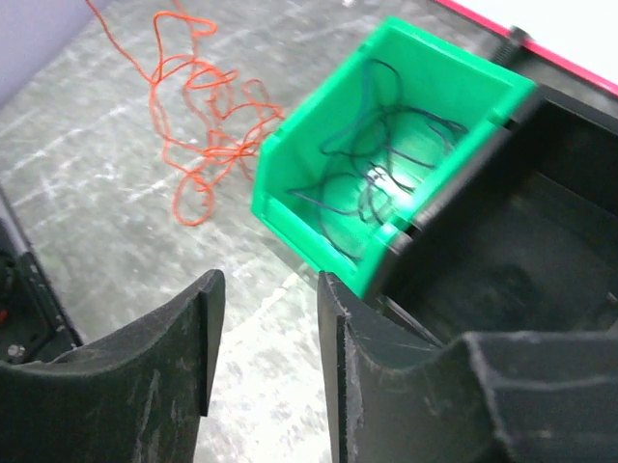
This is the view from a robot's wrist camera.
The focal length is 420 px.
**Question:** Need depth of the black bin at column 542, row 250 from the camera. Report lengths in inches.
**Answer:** About 11.5 in from the camera.

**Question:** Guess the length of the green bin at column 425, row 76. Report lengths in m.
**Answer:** About 0.182 m.

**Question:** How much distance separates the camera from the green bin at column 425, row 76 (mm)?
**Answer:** Around 320 mm.

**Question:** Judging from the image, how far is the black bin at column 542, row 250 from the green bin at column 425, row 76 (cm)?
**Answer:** It's about 15.4 cm.

